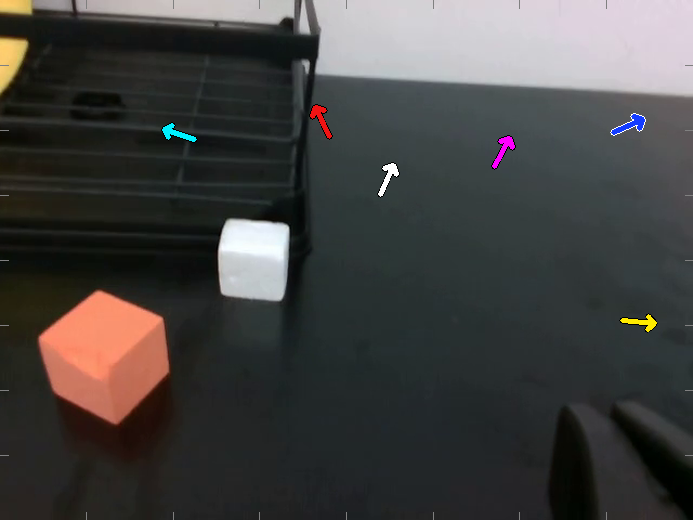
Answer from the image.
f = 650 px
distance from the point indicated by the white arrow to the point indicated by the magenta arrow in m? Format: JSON {"estimate_m": 0.118}
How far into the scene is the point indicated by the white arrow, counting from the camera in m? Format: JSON {"estimate_m": 0.483}
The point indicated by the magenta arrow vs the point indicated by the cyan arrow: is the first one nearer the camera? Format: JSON {"estimate": false}
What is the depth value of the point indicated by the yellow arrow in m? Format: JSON {"estimate_m": 0.383}
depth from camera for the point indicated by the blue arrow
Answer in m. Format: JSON {"estimate_m": 0.599}
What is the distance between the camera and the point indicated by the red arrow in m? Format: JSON {"estimate_m": 0.537}
